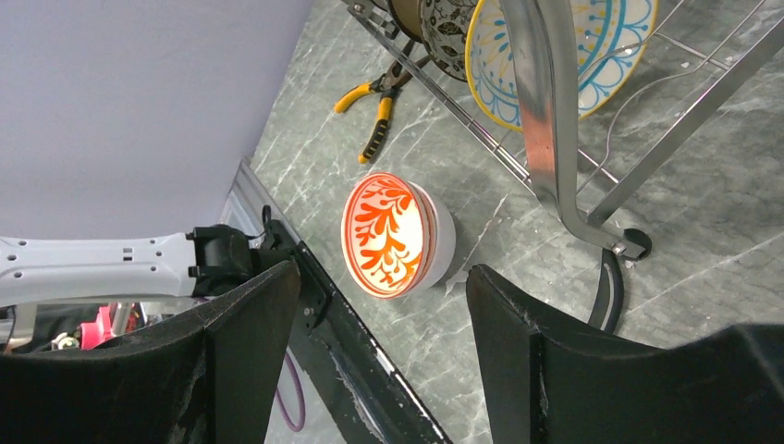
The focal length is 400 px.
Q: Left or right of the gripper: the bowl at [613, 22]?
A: Looks like right.
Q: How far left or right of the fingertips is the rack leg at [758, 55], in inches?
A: It comes to 7.4 inches right.
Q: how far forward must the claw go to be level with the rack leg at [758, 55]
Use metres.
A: Approx. 0.113 metres.
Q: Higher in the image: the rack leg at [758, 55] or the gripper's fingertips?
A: In the image, the rack leg at [758, 55] appears higher than the gripper's fingertips.
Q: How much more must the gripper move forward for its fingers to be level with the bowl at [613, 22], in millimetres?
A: 190 millimetres forward.
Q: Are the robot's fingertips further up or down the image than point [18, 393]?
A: The robot's fingertips are further up in the image.
